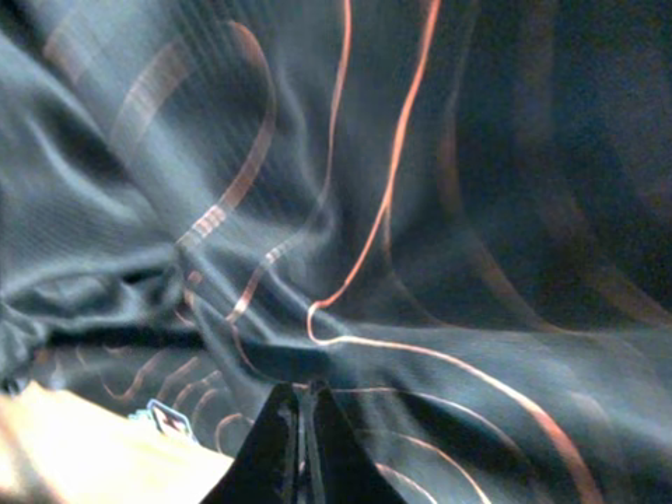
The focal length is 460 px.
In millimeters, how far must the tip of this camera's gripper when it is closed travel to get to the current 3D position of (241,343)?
52

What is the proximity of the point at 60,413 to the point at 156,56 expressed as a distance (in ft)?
0.900

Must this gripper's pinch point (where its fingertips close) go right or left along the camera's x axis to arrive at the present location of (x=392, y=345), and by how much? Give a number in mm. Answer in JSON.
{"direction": "right", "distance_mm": 23}

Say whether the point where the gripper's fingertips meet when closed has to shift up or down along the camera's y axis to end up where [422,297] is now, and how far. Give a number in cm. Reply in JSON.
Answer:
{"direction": "up", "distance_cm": 2.4}

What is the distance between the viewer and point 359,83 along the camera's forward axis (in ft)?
0.344

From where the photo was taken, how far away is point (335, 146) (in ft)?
0.379

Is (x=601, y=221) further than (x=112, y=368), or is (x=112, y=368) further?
(x=112, y=368)

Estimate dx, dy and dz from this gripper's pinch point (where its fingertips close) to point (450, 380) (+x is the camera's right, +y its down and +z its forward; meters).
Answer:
(0.037, -0.002, 0.023)

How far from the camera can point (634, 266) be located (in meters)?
0.089

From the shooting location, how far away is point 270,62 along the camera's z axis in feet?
0.379

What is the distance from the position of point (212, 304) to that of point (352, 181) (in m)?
0.068

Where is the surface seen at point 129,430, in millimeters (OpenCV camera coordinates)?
(-118, 102, 250)

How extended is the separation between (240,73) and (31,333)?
201 millimetres

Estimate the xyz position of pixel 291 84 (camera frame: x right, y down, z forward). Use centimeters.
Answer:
(-1.1, -4.3, 11.5)

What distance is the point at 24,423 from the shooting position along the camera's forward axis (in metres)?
0.343

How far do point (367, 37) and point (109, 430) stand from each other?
0.269m

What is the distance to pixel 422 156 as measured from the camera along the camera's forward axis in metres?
0.103

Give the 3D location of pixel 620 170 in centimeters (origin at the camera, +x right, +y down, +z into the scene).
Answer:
(5.0, -1.4, 8.4)

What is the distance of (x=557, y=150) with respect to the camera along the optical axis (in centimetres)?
8.8

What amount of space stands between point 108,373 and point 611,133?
222mm

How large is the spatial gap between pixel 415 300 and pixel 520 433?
0.144 ft

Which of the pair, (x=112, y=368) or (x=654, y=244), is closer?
(x=654, y=244)

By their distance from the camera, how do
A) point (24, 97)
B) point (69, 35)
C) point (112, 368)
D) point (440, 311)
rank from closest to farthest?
point (440, 311)
point (69, 35)
point (24, 97)
point (112, 368)

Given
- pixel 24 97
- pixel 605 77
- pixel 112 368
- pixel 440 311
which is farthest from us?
pixel 112 368

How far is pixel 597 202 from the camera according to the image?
8.8 centimetres

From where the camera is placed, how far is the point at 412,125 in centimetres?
10.2

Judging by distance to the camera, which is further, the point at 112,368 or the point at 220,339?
the point at 112,368
